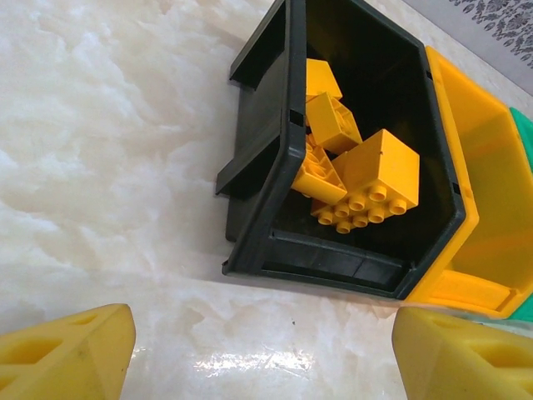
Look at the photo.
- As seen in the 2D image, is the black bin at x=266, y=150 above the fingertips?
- yes
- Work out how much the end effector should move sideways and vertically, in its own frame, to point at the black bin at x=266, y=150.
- right: 0.1 cm and up: 2.9 cm
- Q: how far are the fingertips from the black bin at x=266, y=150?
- 7.7 cm
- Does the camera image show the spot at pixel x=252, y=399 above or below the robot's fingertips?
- below
